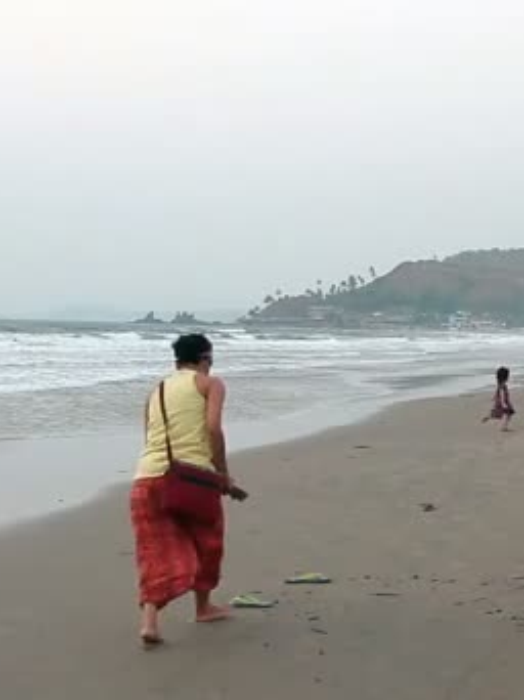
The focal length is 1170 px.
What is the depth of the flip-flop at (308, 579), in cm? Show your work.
Endpoints: (284, 579), (331, 579)
True size ≈ 27.3 cm
Size in pixels = 331 - 284 = 47 px
Depth = focal length × true size / size in pixels = 1170 × 27.3 / 47 = 679.6 cm
